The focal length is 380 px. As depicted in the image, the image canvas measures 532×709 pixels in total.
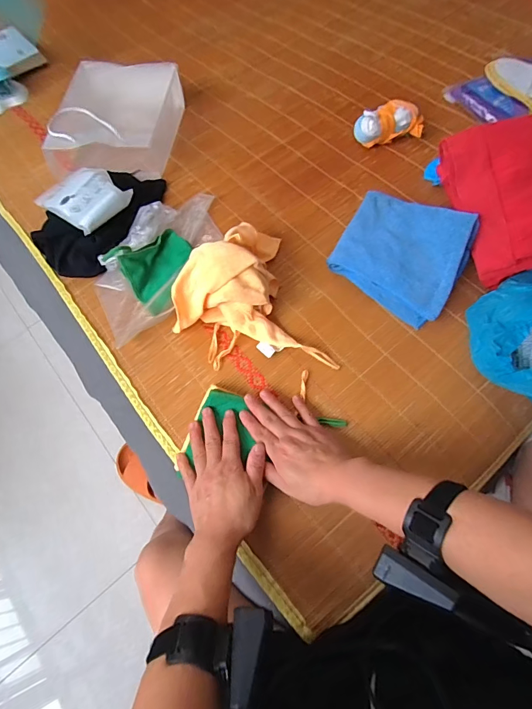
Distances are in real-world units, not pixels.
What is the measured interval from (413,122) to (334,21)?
0.50 metres

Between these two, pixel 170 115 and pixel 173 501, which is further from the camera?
pixel 170 115

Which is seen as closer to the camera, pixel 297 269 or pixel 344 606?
pixel 344 606

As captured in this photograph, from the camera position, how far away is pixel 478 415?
0.50m

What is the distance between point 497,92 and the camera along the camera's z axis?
724 millimetres

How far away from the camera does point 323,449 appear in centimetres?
44.6

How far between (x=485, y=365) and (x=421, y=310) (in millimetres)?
114

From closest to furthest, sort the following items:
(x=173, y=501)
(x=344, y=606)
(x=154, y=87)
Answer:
(x=344, y=606) < (x=173, y=501) < (x=154, y=87)

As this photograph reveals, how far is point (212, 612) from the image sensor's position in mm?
352

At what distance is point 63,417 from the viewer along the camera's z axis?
41.03 inches

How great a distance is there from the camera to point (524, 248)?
48.7 centimetres

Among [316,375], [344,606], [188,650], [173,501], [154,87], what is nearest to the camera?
[188,650]

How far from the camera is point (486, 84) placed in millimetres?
736

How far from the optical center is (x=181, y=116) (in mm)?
795

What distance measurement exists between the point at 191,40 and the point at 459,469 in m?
1.17

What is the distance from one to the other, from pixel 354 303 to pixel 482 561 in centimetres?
36.2

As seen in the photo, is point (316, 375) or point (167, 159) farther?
point (167, 159)

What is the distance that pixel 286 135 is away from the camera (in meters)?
0.76

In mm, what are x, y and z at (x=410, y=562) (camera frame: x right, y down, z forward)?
(130, 188, 342)

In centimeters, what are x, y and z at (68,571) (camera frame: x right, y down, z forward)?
(-47.8, 52.5, 91.9)

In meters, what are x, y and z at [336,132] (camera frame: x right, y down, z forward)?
(0.140, -0.440, 0.752)

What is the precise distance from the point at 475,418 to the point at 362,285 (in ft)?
0.79

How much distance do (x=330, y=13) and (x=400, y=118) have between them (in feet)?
1.82
